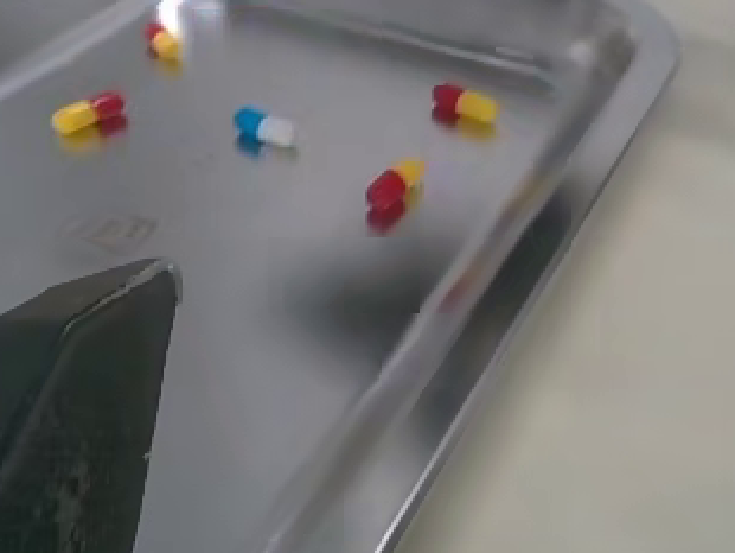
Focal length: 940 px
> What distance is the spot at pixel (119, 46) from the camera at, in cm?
Roughly 31 cm
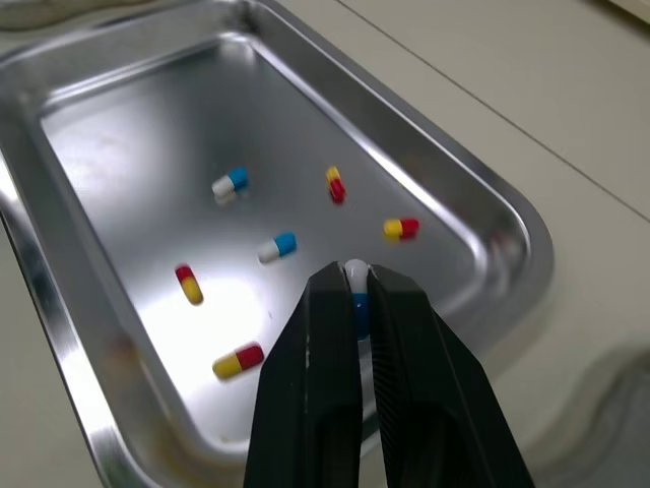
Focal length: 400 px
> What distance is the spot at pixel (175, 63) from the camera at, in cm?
Roughly 29 cm
